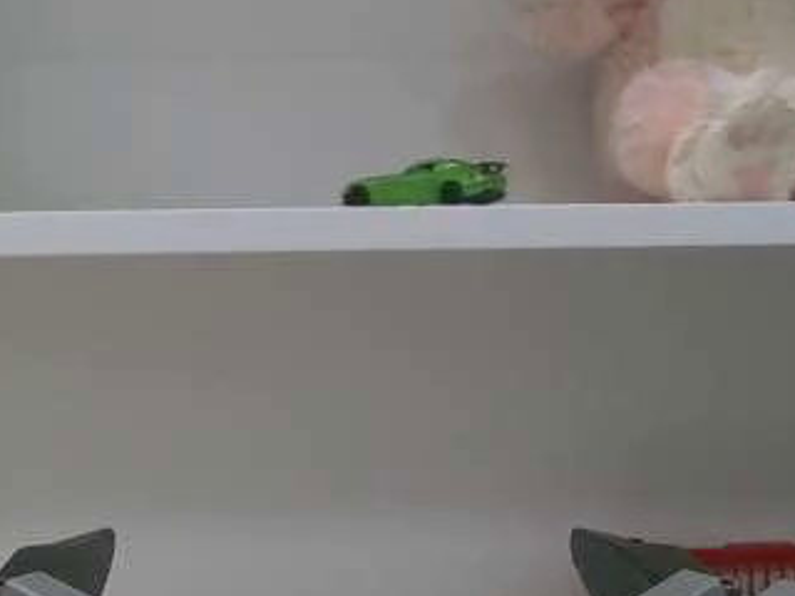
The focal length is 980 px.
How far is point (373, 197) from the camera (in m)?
0.481
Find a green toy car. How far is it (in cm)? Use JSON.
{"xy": [431, 185], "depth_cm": 46.5}
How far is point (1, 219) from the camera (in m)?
0.403
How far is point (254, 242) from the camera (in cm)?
40.8
